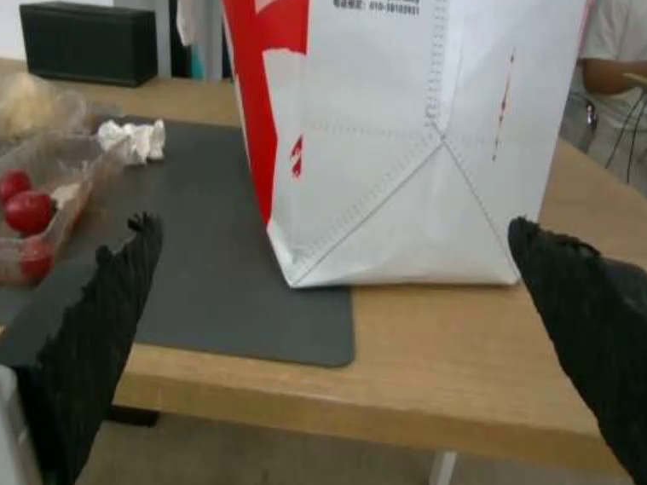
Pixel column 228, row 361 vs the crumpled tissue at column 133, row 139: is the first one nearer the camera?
yes
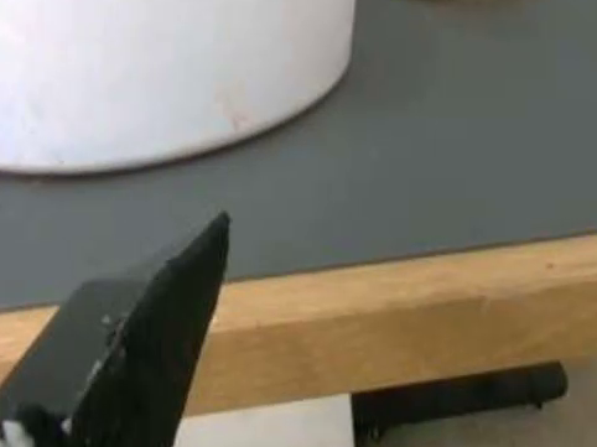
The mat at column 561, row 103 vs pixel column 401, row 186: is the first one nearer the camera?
no
